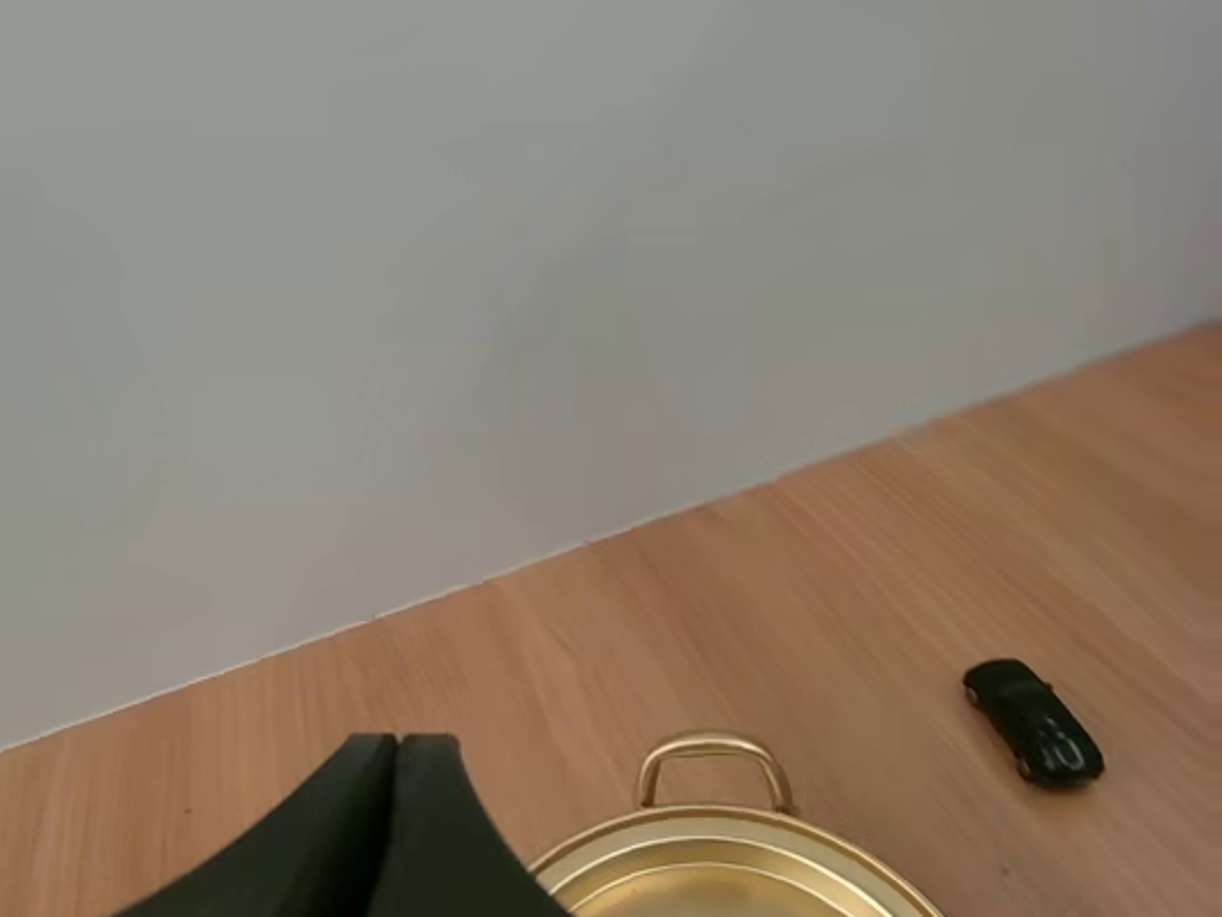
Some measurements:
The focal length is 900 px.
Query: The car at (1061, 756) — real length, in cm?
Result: 6.3 cm.
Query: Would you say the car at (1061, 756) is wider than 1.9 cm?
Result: Yes.
